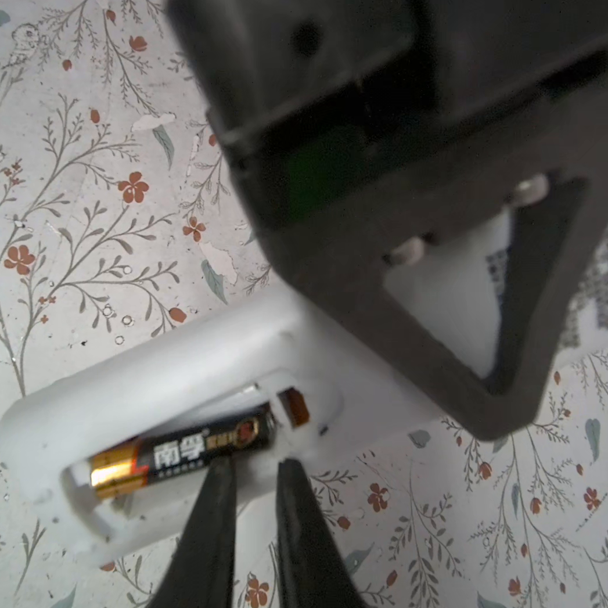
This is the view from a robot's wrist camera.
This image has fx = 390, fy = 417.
The lateral shift required before the jaws line up with the remote control located at x=187, y=366 is 1.5 centimetres left.
Along where the gripper points, the separation between its tips and the remote control located at x=187, y=366 is 0.9 centimetres.
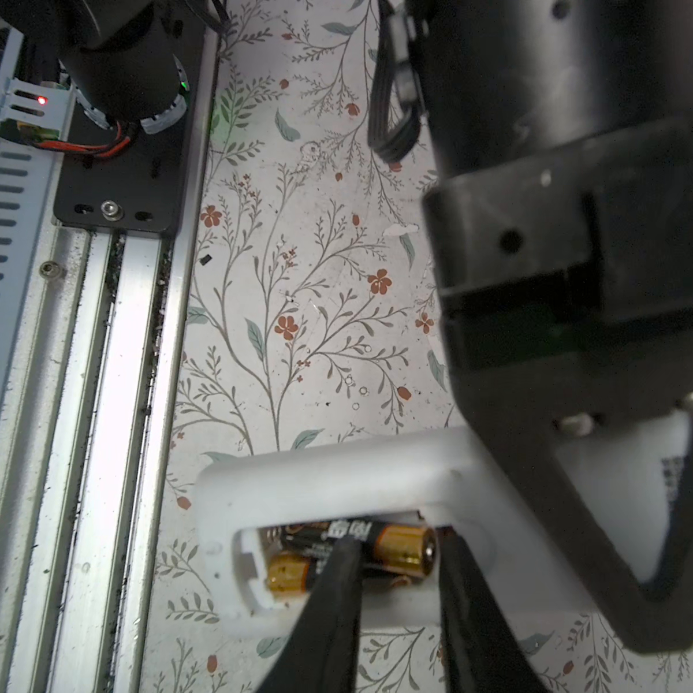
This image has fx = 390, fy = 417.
The lateral shift required before the jaws line up with the remote control located at x=361, y=474 is 0.9 centimetres left.
Along where the gripper points, the separation between its tips and the remote control located at x=361, y=474 is 1.3 centimetres.
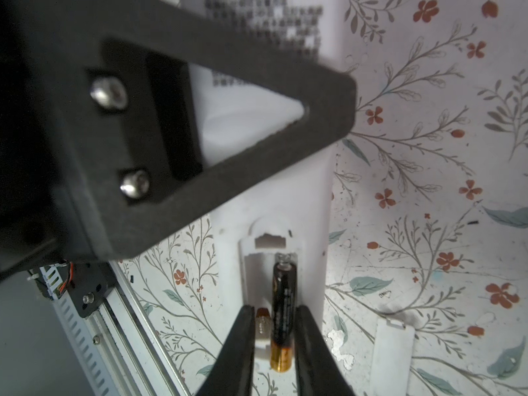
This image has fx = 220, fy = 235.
The lateral shift required before the jaws line up with the white remote control located at x=306, y=205 is 1.2 centimetres right.
Along where the gripper points, the separation between its tips and the white remote control located at x=306, y=205 is 0.7 centimetres.
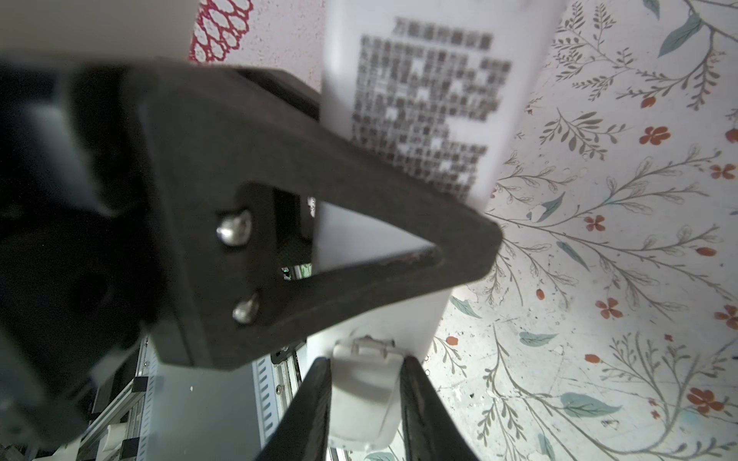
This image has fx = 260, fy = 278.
The lateral shift required before the jaws line up with the printed label located at x=431, y=111 is 1.5 centimetres right.
